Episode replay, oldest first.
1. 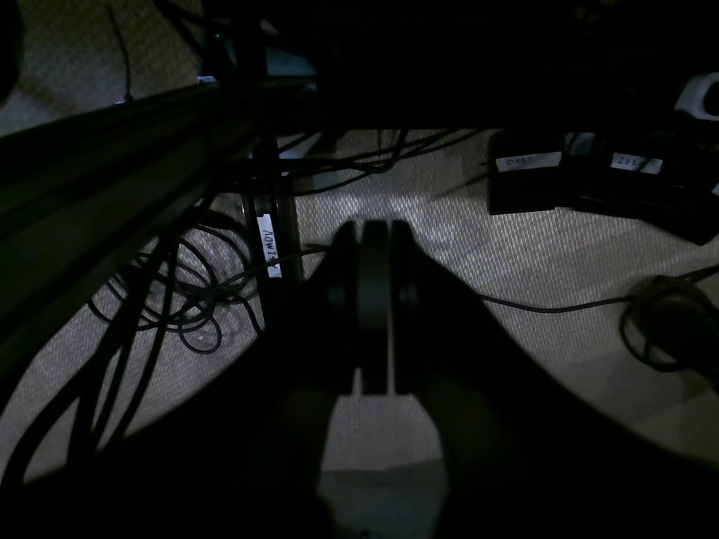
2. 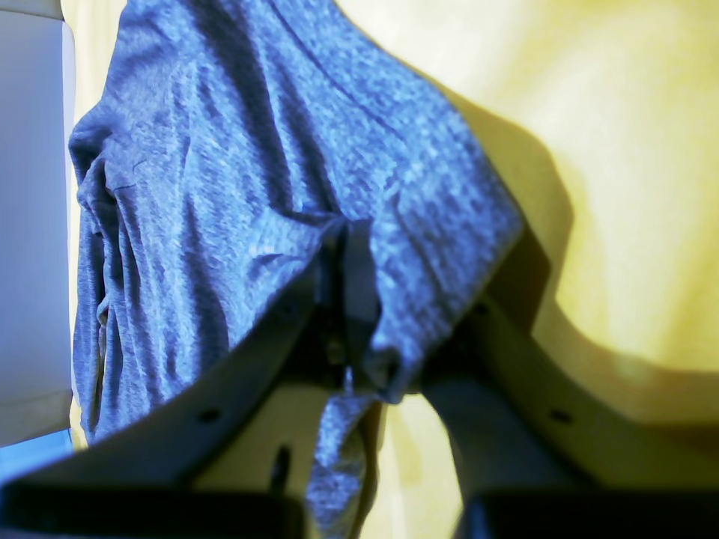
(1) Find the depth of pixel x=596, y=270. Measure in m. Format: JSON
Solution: {"value_m": 0.086}
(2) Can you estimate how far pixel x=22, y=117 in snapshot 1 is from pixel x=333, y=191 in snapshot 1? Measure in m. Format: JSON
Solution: {"value_m": 0.504}
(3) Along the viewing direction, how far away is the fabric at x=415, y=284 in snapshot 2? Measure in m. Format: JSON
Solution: {"value_m": 0.083}
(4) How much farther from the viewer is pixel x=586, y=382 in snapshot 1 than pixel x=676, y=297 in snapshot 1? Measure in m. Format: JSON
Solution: {"value_m": 0.143}
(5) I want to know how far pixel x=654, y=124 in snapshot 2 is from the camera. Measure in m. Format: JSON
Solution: {"value_m": 0.074}
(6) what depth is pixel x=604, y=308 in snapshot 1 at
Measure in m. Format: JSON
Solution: {"value_m": 0.749}
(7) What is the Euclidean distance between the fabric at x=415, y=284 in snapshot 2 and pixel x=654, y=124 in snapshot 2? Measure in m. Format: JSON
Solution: {"value_m": 0.057}
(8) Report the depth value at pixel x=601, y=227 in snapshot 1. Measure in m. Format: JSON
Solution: {"value_m": 0.678}
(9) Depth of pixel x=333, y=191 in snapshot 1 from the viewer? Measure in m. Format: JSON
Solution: {"value_m": 0.677}
